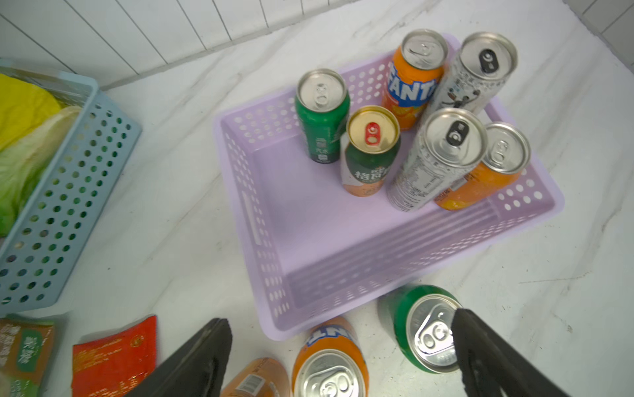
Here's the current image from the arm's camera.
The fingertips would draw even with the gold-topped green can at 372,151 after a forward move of 154 mm.
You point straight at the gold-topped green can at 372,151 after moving 45 mm to the right and 28 mm up.
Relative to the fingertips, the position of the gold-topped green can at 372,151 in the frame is higher.
